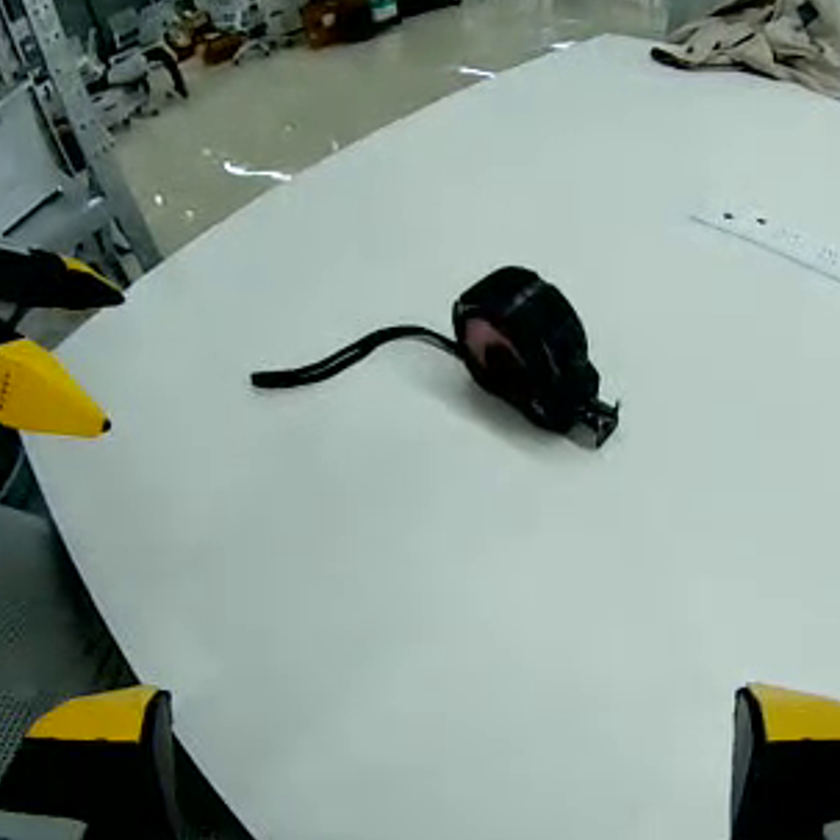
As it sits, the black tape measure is 3.3 in tall.
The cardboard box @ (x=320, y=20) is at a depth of 152.1 in.
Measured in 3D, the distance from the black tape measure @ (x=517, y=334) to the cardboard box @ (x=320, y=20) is 193.2 in.
